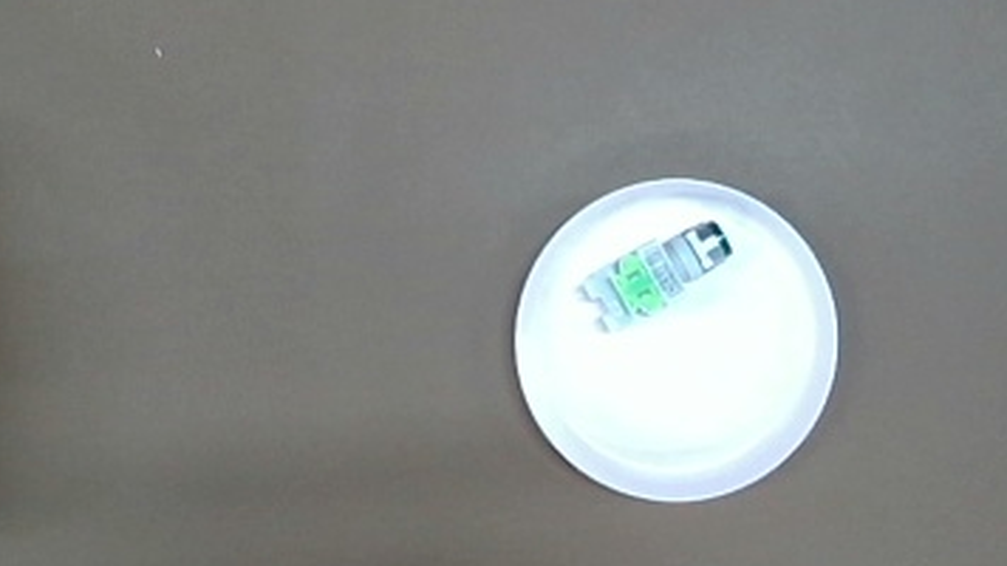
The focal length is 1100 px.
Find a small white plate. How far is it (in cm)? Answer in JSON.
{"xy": [685, 406], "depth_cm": 63.9}
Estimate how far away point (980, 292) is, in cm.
64.2
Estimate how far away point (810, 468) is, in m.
0.643
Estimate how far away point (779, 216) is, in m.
0.623
